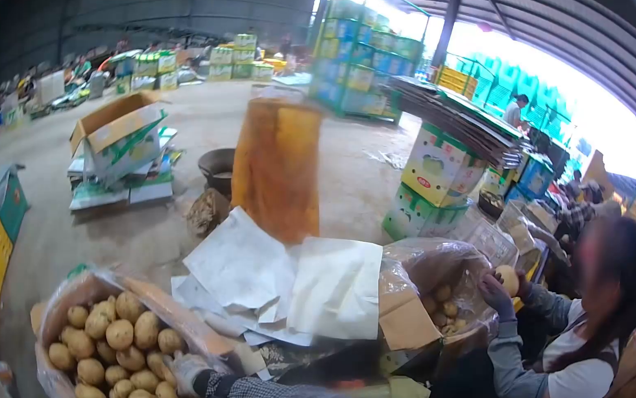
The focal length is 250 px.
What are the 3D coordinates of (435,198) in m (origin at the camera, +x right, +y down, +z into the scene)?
(0.657, -0.011, 1.310)

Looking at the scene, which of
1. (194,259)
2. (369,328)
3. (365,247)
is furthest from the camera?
(365,247)

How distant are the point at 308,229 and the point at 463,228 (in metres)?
0.89

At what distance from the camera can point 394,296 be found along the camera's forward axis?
26.17 inches

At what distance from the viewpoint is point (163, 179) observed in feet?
4.27

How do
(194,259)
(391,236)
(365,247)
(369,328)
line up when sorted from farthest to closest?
(391,236) → (365,247) → (194,259) → (369,328)

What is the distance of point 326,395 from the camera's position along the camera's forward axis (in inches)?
9.84

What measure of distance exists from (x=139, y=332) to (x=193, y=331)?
137 millimetres

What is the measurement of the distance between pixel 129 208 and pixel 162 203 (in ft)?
0.66

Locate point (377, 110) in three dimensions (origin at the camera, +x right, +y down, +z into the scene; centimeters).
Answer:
(78.5, -118.2, 313.0)

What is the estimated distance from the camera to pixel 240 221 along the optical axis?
0.81m

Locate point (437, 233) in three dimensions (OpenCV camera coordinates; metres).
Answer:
(0.620, 0.170, 1.193)

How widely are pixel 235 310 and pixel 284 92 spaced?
78.7cm

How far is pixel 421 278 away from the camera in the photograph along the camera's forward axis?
0.94 meters

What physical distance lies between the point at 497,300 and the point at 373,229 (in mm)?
785

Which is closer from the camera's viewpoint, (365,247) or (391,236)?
(365,247)

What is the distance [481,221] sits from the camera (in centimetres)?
126.3

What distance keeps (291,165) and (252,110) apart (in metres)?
0.22

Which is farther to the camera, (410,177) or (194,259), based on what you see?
(410,177)

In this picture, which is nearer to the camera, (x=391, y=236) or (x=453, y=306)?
(x=453, y=306)

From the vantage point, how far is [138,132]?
0.98 metres

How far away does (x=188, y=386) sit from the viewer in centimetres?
32.2

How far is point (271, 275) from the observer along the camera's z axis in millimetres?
730
